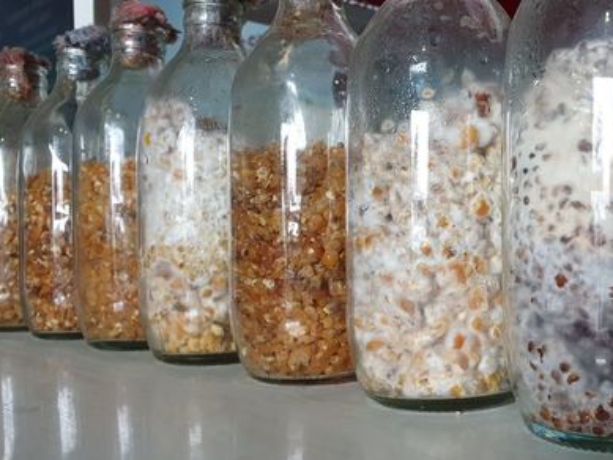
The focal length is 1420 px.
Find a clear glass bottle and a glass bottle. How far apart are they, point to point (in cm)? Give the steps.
Clear glass bottle: at (54, 191), depth ~ 111.3 cm
Glass bottle: at (114, 186), depth ~ 102.5 cm
Difference across the image ~ 6.9 cm
Depth difference = 111.3 - 102.5 = 8.8 cm
Straight-line distance = sqrt(difference across the image**2 + depth difference**2) = sqrt(6.9**2 + 8.8**2) = 11.2 cm
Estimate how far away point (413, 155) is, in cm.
80.1
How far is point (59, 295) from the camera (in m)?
1.097
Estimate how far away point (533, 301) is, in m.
0.738
